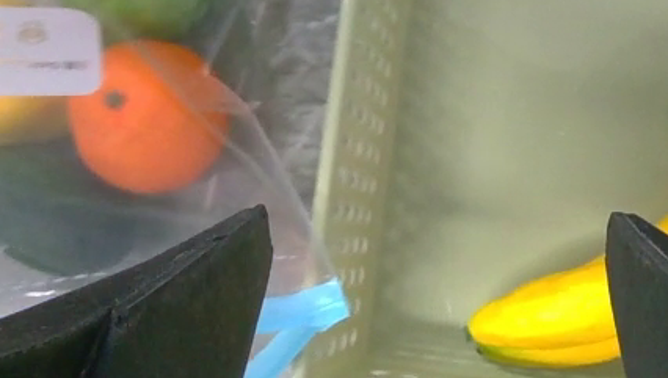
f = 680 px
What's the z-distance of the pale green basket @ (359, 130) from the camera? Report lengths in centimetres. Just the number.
31.4

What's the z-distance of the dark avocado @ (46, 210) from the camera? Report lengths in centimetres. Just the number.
37.3

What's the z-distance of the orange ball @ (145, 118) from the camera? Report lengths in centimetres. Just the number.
33.3

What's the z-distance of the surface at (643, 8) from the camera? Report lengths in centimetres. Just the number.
33.4

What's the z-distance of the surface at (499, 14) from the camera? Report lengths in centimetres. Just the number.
35.5

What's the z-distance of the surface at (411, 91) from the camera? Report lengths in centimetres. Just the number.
36.5

